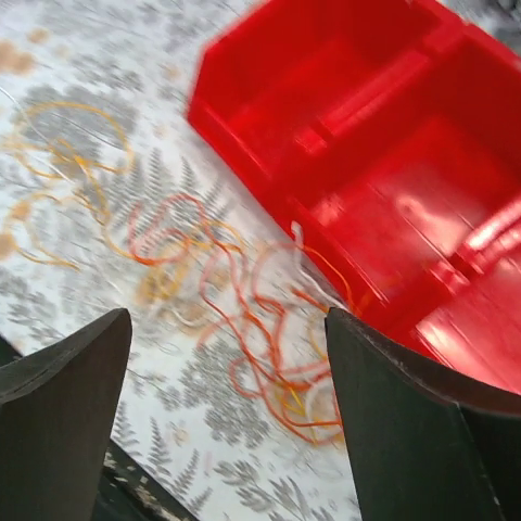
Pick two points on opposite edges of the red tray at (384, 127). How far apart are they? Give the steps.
Physical size ≈ 17.8 cm
Edges: (352, 286), (511, 53)
Size in pixels = √((511 − 352)² + (286 − 53)²) = 282 px
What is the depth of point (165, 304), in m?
0.36
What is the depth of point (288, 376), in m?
0.32
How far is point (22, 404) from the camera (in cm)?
7.5
